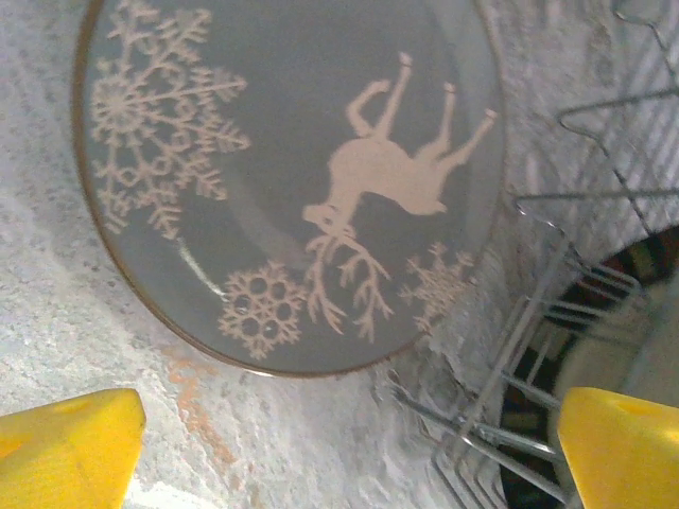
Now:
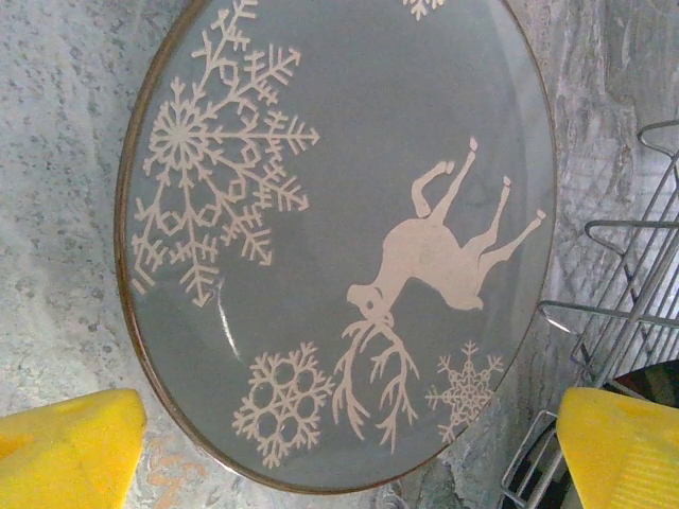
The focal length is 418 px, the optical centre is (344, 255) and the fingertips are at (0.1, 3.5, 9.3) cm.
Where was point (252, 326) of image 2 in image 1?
[220, 250]
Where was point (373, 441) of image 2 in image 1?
[353, 335]
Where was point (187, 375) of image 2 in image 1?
[171, 293]
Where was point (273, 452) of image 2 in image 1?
[259, 347]
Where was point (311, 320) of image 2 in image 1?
[274, 240]
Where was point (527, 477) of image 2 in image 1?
[526, 361]
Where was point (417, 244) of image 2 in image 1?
[364, 161]
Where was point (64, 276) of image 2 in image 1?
[63, 232]
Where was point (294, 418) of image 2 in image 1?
[274, 321]
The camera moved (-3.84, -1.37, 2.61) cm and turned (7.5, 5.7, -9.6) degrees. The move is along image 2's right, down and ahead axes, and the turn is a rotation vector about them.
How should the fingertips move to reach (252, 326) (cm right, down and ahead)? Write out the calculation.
Same point in image 1: (220, 250)
Lens distortion: small
With the camera's turn undone = (220, 250) rotated by (-7.5, -5.7, 9.6) degrees = (171, 280)
Disparity in x = 171 - 252 = -81 px
Pixels from centre = 171 - 344 = -173 px
Depth = (focal length × move right - pixels from centre × move ahead) / disparity = (418 × (-3.84) - (-173) × 2.61) / (-81) = (-1605.12 - (-451.53)) / (-81) = -1153.59 / (-81) = 14.2 cm
Right of the camera = (x - centre x) × depth / focal length = (252 - 344) × 14.2 / 418 = -3.1 cm
Down from the camera = (y - centre y) × depth / focal length = (326 - 255) × 14.2 / 418 = 2.4 cm
From the fingertips = (right, down, depth) - fingertips = (-3.1, 2.4, 14.2) - (0.1, 3.5, 9.3) = (-3.2, -1.1, 4.9) cm
If I closed now, would that point be between the fingertips? no
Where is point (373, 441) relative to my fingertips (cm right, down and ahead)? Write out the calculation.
Same point in image 1: (353, 335)
Lens distortion: small
With the camera's turn undone = (353, 335) rotated by (-7.5, -5.7, 9.6) degrees = (292, 391)
Disparity in x = 292 - 373 = -81 px
Pixels from centre = 292 - 344 = -52 px
Depth = (focal length × move right - pixels from centre × move ahead) / disparity = (418 × (-3.84) - (-52) × 2.61) / (-81) = (-1605.12 - (-135.72)) / (-81) = -1469.4 / (-81) = 18.1 cm
Right of the camera = (x - centre x) × depth / focal length = (373 - 344) × 18.1 / 418 = 1.3 cm
Down from the camera = (y - centre y) × depth / focal length = (441 - 255) × 18.1 / 418 = 8.1 cm
From the fingertips = (right, down, depth) - fingertips = (1.3, 8.1, 18.1) - (0.1, 3.5, 9.3) = (1.2, 4.6, 8.8) cm
If I closed now, would that point be between the fingertips? no
